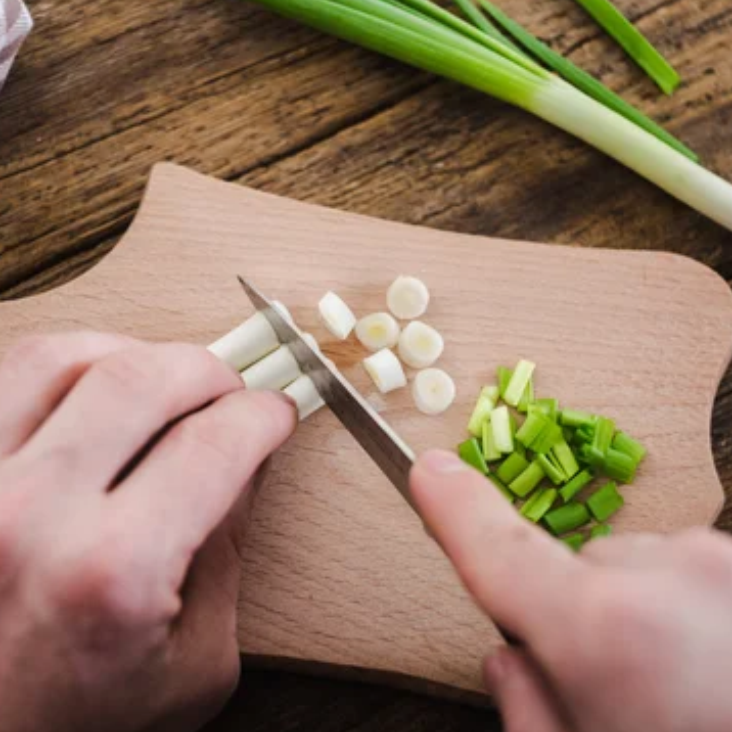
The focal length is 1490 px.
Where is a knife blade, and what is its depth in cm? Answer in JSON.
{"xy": [348, 407], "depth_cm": 50.2}
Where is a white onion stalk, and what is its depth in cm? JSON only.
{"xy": [690, 180], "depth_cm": 57.4}
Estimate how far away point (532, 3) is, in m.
0.61
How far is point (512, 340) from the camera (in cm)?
54.9
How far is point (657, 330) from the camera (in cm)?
55.2
